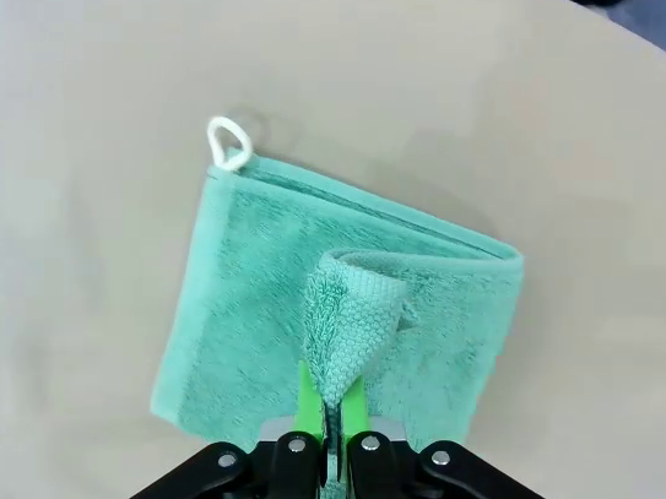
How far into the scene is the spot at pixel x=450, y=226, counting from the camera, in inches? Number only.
9
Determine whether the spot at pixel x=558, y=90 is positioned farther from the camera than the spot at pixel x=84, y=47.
No.
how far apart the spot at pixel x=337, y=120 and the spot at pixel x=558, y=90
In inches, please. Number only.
5
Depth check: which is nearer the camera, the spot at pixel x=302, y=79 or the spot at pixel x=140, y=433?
spot at pixel x=302, y=79
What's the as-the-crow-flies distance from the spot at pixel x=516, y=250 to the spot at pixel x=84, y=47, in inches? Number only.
12
